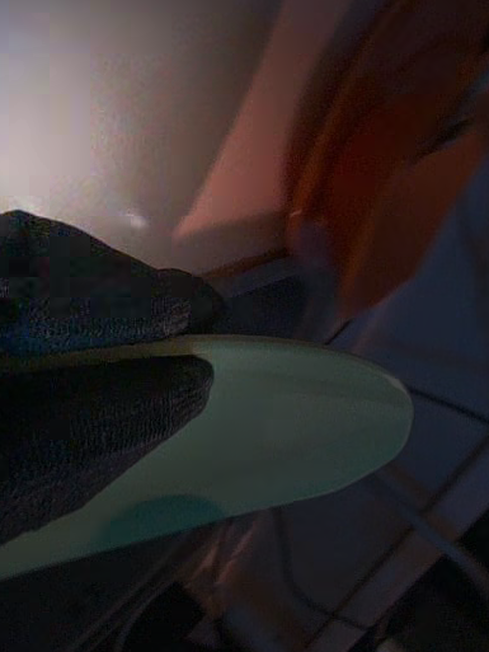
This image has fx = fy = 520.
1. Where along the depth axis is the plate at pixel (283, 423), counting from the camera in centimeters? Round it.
about 17 centimetres
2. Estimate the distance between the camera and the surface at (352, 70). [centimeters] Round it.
about 25 centimetres
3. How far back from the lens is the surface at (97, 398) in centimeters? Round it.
about 7 centimetres
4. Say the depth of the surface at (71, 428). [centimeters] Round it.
about 6 centimetres
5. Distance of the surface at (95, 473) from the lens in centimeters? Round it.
about 7 centimetres
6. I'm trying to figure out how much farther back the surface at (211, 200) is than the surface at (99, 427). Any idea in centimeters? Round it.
about 18 centimetres
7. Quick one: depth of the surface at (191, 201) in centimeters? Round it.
about 23 centimetres
